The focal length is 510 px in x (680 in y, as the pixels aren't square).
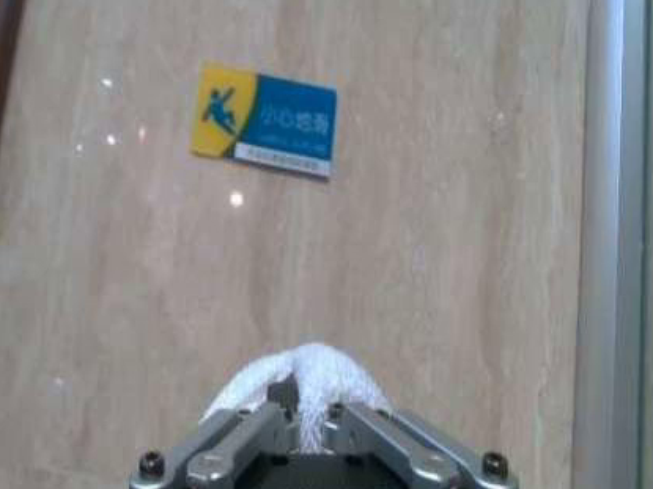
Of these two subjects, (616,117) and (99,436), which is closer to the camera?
(99,436)

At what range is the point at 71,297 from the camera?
15.24 inches

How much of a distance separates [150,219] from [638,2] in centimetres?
43.6

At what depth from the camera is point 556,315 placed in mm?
449

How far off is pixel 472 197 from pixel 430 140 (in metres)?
0.051

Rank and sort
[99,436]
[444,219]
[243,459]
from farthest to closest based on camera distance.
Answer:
[444,219] → [99,436] → [243,459]

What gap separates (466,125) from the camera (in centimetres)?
45.5

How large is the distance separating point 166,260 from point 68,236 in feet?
0.260

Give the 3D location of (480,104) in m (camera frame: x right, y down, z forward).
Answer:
(0.134, -0.092, 0.460)

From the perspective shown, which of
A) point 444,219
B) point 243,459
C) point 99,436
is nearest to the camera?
point 243,459

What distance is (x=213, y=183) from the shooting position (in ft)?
1.360

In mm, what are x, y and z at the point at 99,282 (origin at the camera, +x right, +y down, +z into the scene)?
(-181, 23, 392)

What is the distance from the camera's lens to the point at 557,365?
1.457 ft

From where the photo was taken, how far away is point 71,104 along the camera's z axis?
403mm

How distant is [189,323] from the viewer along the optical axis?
1.311ft

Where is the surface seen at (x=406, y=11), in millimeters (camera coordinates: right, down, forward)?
(70, -155, 458)

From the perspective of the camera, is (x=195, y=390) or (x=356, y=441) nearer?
(x=356, y=441)

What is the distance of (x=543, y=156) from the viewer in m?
0.464

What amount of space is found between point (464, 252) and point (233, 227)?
19.4 centimetres

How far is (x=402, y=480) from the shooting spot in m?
0.142

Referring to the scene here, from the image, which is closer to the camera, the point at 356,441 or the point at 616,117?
the point at 356,441

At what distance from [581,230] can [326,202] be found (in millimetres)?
222

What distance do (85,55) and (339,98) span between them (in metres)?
0.215
